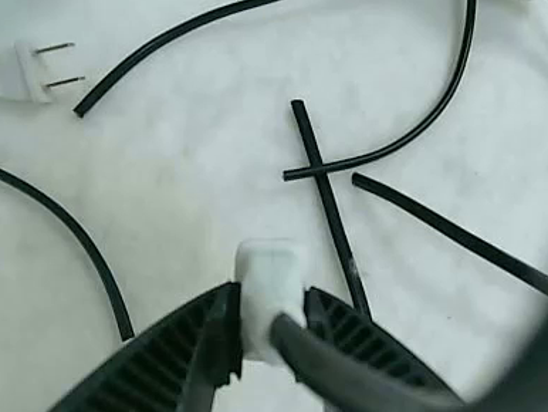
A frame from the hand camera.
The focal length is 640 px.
I'd like the distance from the camera to the loose two-prong plug near x=19, y=76. Tell me briefly.
242 millimetres or so.
Of the surface at x=545, y=17 and the surface at x=491, y=256, which lies nearer to the camera? Answer in a sentence.
The nearer one is the surface at x=491, y=256.
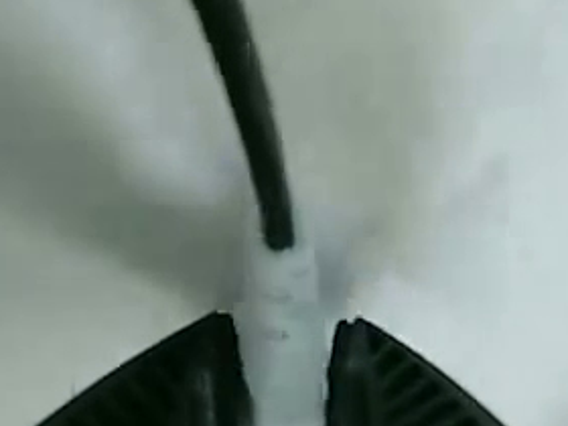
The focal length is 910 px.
I'd like the distance from the camera to the white plug near x=285, y=305. Tell me briefly.
112 millimetres or so.
Of the surface at x=345, y=23 and the surface at x=76, y=343, which lies nearer to the camera? Answer in a sentence.
The nearer one is the surface at x=345, y=23.
